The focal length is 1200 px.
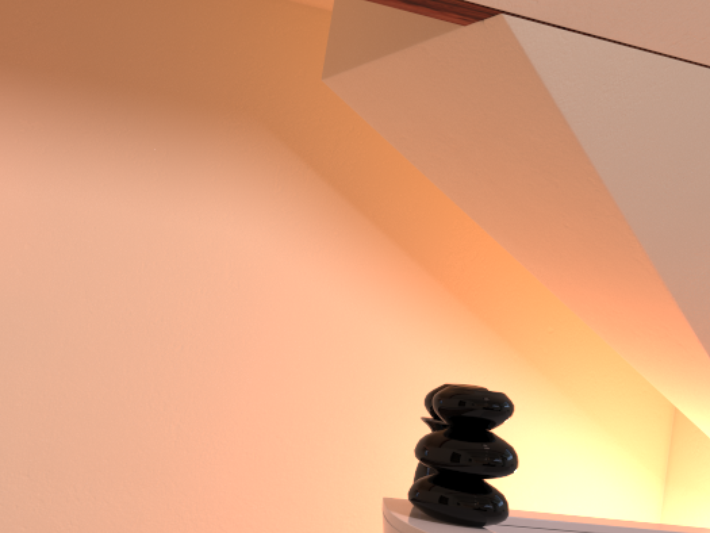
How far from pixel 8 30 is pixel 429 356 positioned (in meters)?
1.58

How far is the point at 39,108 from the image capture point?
3.21 m

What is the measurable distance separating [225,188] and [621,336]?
1.16m

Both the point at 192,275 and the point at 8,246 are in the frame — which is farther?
the point at 192,275

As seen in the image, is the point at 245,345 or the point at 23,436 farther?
the point at 245,345

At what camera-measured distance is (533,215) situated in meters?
2.93

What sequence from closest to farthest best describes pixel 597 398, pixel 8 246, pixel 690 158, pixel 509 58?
pixel 509 58 < pixel 690 158 < pixel 8 246 < pixel 597 398

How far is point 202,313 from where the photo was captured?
3.40 metres

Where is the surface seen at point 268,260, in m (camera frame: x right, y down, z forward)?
(-0.25, -0.02, 3.50)

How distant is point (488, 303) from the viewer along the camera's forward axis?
3830mm

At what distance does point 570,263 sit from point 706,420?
2.32 ft

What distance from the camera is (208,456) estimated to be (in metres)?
3.41

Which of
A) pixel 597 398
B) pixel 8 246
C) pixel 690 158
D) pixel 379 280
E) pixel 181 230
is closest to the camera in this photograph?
pixel 690 158

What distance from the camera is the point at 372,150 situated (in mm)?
3659

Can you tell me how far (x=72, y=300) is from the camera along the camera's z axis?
3.23 metres

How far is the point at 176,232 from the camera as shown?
3371mm

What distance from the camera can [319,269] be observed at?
357 cm

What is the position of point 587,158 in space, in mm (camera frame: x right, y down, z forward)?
(480, -224, 2548)

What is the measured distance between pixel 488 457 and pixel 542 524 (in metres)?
0.34

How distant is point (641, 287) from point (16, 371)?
5.32ft

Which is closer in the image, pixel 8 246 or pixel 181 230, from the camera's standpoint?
pixel 8 246

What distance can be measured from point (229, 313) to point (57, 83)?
2.66 feet

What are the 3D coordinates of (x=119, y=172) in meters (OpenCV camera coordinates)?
(-0.66, -0.26, 3.30)
